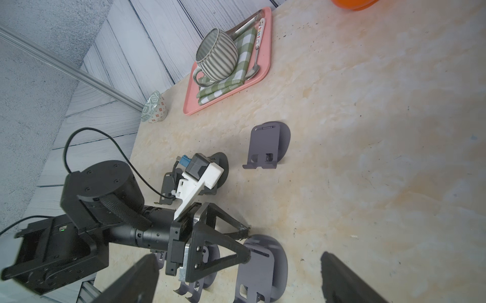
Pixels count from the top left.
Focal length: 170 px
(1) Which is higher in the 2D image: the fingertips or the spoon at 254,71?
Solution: the spoon at 254,71
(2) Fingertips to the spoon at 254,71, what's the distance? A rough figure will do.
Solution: 378 mm
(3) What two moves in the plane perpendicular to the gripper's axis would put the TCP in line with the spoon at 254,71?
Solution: right 29 mm / up 86 mm
